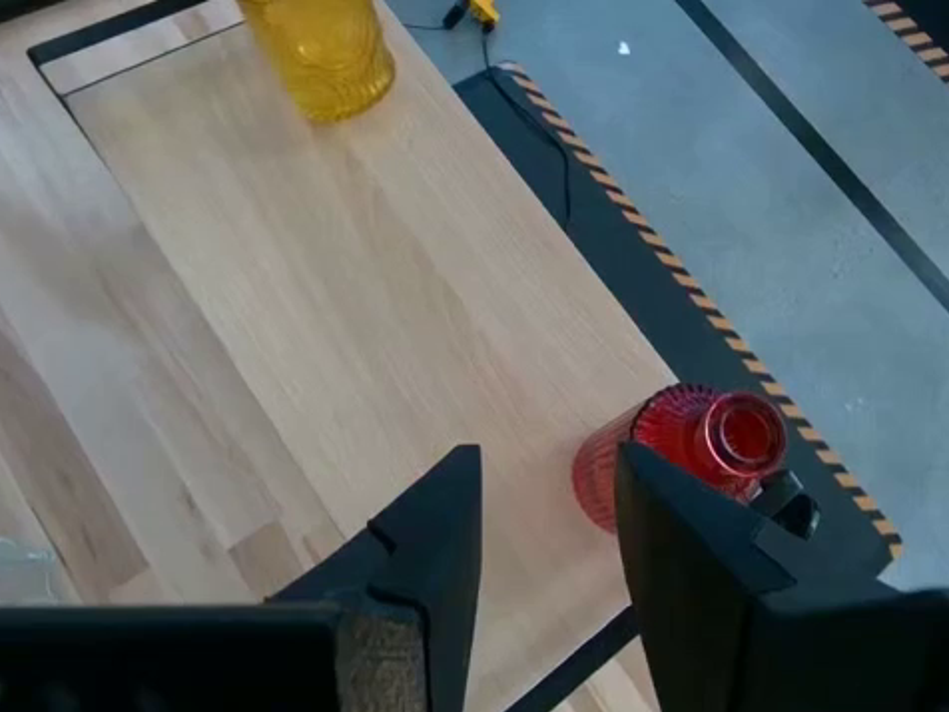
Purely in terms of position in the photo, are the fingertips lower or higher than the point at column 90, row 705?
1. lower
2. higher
2
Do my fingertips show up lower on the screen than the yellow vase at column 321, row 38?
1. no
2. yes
2
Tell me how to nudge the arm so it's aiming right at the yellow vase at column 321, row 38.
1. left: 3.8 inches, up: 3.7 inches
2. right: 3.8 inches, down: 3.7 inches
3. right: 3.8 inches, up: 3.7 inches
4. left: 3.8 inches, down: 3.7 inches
1
